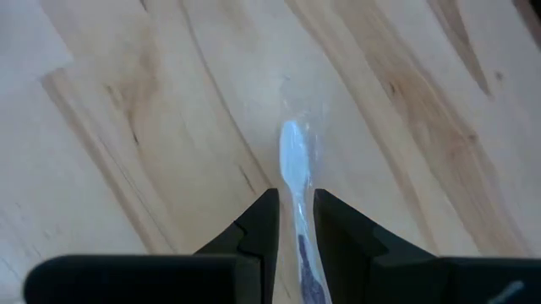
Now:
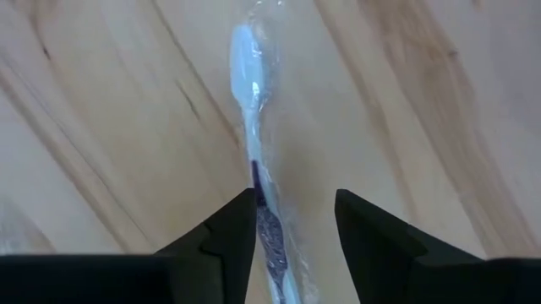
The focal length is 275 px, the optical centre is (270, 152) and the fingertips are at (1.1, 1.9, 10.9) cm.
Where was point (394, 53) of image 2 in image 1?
[421, 137]
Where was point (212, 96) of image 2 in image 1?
[267, 177]
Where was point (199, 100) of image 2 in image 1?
[256, 180]
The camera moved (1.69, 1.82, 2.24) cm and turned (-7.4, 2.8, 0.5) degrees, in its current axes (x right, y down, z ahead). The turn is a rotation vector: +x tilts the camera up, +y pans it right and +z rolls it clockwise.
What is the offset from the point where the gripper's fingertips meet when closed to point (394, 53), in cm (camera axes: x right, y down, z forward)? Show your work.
In image 1: (421, 137)
Lens distortion: small
With the camera's turn undone = (421, 137) rotated by (7.4, -2.8, -0.5) degrees = (406, 100)
Parallax in y = 100 - 53 = 47 px
Pixels from centre = 100 - 152 = -52 px
Depth = (focal length * move down - pixels from centre * move ahead) / parallax = (275 * 1.82 - (-52) * 2.24) / 47 = (500.5 - (-116.48)) / 47 = 616.98 / 47 = 13.1 cm
Right of the camera = (x - centre x) * depth / focal length = (394 - 270) * 13.1 / 275 = 5.9 cm
Down from the camera = (y - centre y) * depth / focal length = (53 - 152) * 13.1 / 275 = -4.7 cm
From the fingertips = (right, down, depth) - fingertips = (5.9, -4.7, 13.1) - (1.1, 1.9, 10.9) = (4.8, -6.6, 2.2) cm
Between the fingers? no
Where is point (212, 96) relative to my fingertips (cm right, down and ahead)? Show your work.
In image 1: (267, 177)
Lens distortion: small
With the camera's turn undone = (267, 177) rotated by (7.4, -2.8, -0.5) degrees = (254, 141)
Parallax in y = 141 - 96 = 45 px
Pixels from centre = 141 - 152 = -11 px
Depth = (focal length * move down - pixels from centre * move ahead) / parallax = (275 * 1.82 - (-11) * 2.24) / 45 = (500.5 - (-24.64)) / 45 = 525.14 / 45 = 11.7 cm
Right of the camera = (x - centre x) * depth / focal length = (212 - 270) * 11.7 / 275 = -2.5 cm
Down from the camera = (y - centre y) * depth / focal length = (96 - 152) * 11.7 / 275 = -2.4 cm
From the fingertips = (right, down, depth) - fingertips = (-2.5, -2.4, 11.7) - (1.1, 1.9, 10.9) = (-3.6, -4.3, 0.8) cm
Between the fingers? no
